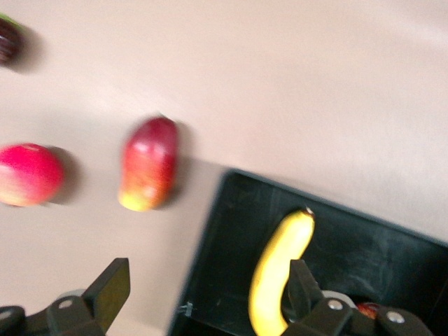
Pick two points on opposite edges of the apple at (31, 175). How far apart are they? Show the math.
Physical size ≈ 7.6 cm
Opposite edges: (31, 143), (31, 204)
Apparent size = 204 - 143 = 61 px
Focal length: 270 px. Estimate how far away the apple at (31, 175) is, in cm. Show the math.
Distance = focal length · physical size / apparent size = 270 · 7.6 / 61 = 33.6 cm
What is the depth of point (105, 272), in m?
0.131
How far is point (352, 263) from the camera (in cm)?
35.1
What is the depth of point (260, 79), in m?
0.343
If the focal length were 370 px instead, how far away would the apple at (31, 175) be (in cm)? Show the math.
Distance = focal length · physical size / apparent size = 370 · 7.6 / 61 = 46.1 cm
